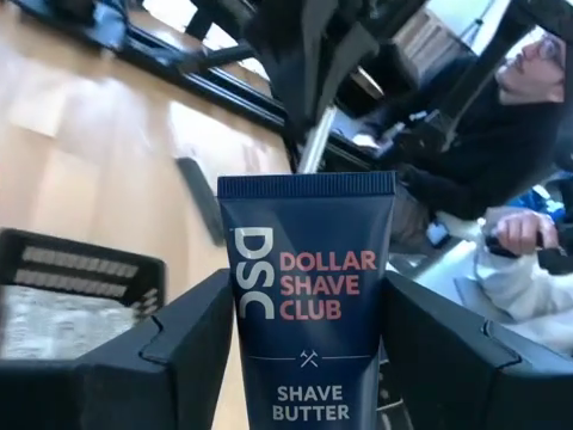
Could you figure out which of the surface at (186, 358) and the surface at (475, 140) is farther away?
Answer: surface at (475, 140)
Could you figure out which of the surface at (455, 166) and the surface at (228, 84) is farther away?
Answer: surface at (455, 166)
Could you figure out which of the surface at (451, 123) and the surface at (368, 300) is farther away?
Answer: surface at (451, 123)
What distance is the surface at (18, 216) from the camera at (inches)?
Answer: 11.8
How far would I have to move to get from the surface at (455, 166) to the surface at (228, 84) in a straight line (inches)?
Answer: 33.3
How far are the surface at (18, 216) and the surface at (186, 358) from each other (inches)?
Answer: 12.2
